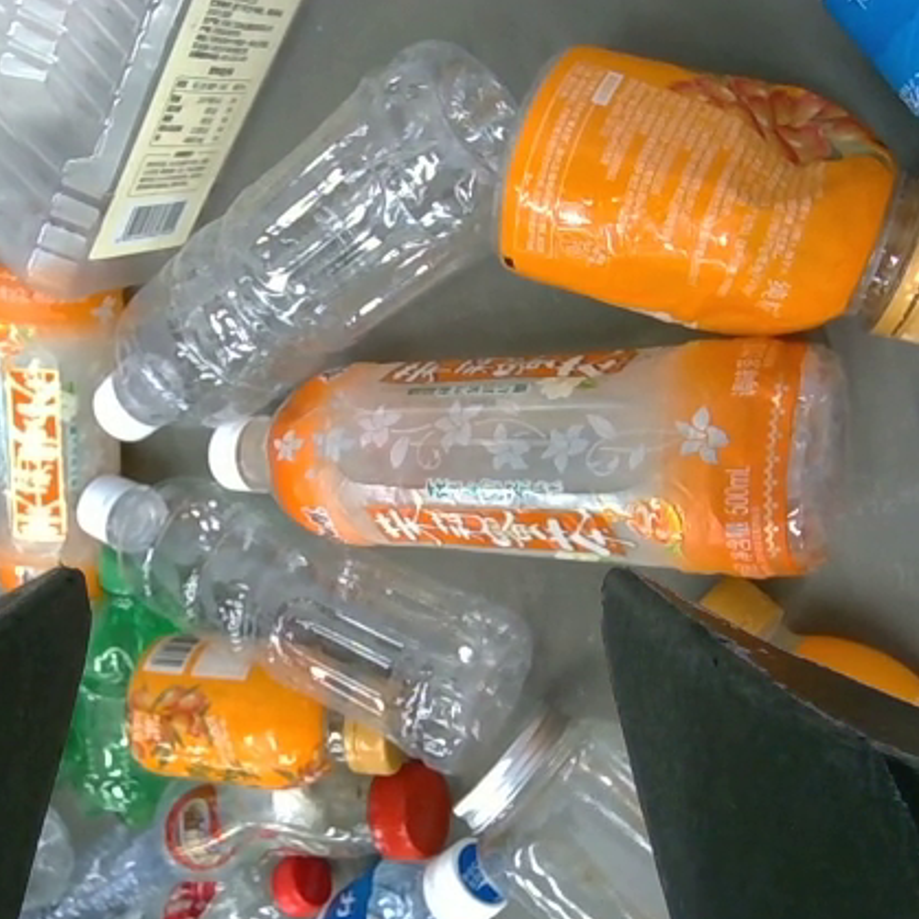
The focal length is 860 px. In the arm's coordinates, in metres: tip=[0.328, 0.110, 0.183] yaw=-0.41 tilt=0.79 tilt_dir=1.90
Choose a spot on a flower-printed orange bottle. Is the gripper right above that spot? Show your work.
Flower-printed orange bottle: pixel (689, 459)
Going straight down, the gripper lands at: (575, 437)
Offset right in the image ≈ 0.031 m
Offset up in the image ≈ 0.001 m
Image right, in the arm's axes = (cos(yaw), sin(yaw)) = (cos(-0.41), sin(-0.41)) = (0.917, -0.399)
Image up, in the arm's axes = (-sin(yaw), cos(yaw)) = (0.399, 0.917)
Move = offset right · image right + offset up · image up = 0.031 · (0.917, -0.399) + 0.001 · (0.399, 0.917) = (0.029, -0.011) m
Target = tip + move = (0.328, 0.110) + (0.029, -0.011) = (0.357, 0.099) m
Length of the move = √(0.029² + (-0.011)²) = 0.031 m
Lined up (within 0.02 m)? 0.031 ≥ 0.02, so no
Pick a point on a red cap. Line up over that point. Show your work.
Red cap: pixel (301, 882)
Going straight down, the gripper lands at: (575, 437)
Offset right in the image ≈ -0.129 m
Offset up in the image ≈ -0.259 m
Image right, in the arm's axes = (cos(yaw), sin(yaw)) = (cos(-0.41), sin(-0.41)) = (0.917, -0.399)
Image up, in the arm's axes = (-sin(yaw), cos(yaw)) = (0.399, 0.917)
Move = offset right · image right + offset up · image up = -0.129 · (0.917, -0.399) + (-0.259) · (0.399, 0.917) = (-0.222, -0.186) m
Target = tip + move = (0.328, 0.110) + (-0.222, -0.186) = (0.106, -0.076) m
Length of the move = √((-0.222)² + (-0.186)²) = 0.290 m
Lined up before moving (within 0.02 m)? 0.290 ≥ 0.02, so no
